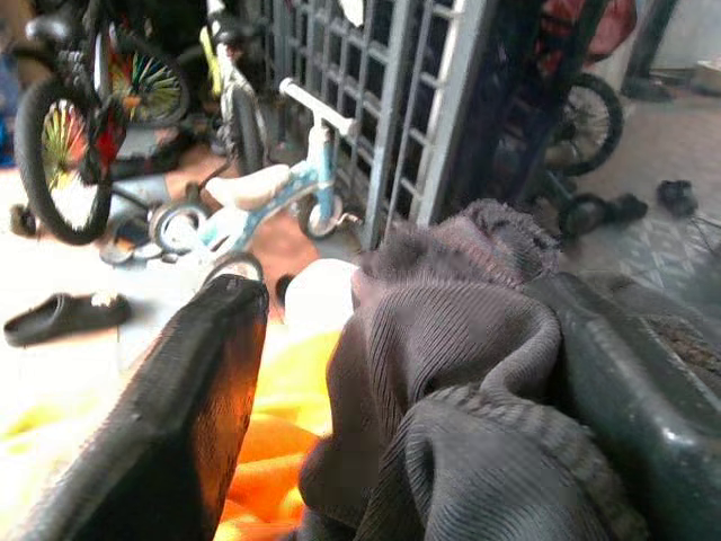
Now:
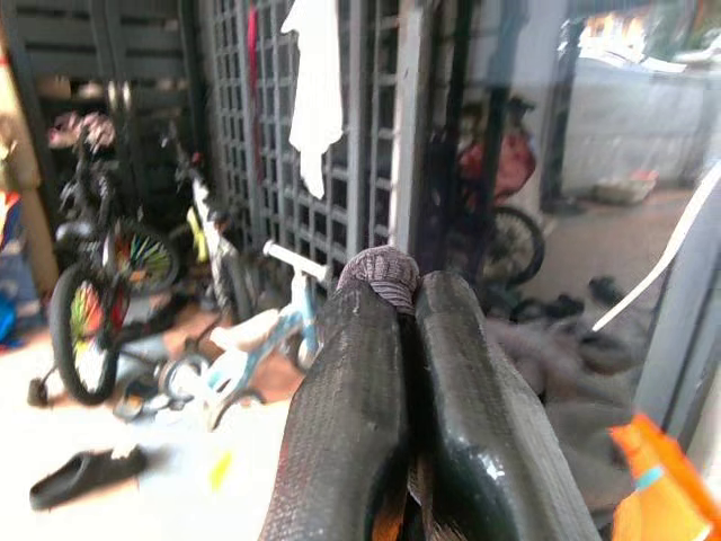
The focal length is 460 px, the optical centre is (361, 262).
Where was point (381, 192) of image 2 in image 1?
[437, 24]
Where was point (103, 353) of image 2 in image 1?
[91, 187]
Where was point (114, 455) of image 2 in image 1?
[94, 302]
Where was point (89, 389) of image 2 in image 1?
[74, 226]
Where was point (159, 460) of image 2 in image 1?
[144, 313]
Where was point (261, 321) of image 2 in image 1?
[268, 176]
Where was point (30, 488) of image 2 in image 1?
[5, 324]
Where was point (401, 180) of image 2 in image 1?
[467, 14]
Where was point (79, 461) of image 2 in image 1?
[56, 302]
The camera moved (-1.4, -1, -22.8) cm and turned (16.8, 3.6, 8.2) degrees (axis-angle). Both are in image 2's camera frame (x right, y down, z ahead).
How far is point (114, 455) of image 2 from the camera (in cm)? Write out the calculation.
Same point in image 1: (94, 302)
Lens distortion: small
Corrected for the turn = (94, 302) rotated by (-16.8, -3.6, -8.2) degrees = (48, 497)
Parallax in x = 48 - 114 = -66 px
Pixels from centre = 48 - 361 = -313 px
Depth = (focal length · move right - pixels from centre · move ahead) / parallax = (460 · (-1.4) - (-313) · (-22.8)) / (-66) = (-644 - 7136.4) / (-66) = -7780.4 / (-66) = 117.9 cm
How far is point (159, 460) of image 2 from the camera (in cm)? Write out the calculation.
Same point in image 1: (144, 313)
Lens distortion: small
Corrected for the turn = (144, 313) rotated by (-16.8, -3.6, -8.2) degrees = (106, 501)
Parallax in x = 106 - 159 = -53 px
Pixels from centre = 106 - 361 = -255 px
Depth = (focal length · move right - pixels from centre · move ahead) / parallax = (460 · (-1.4) - (-255) · (-22.8)) / (-53) = (-644 - 5814) / (-53) = -6458 / (-53) = 121.8 cm
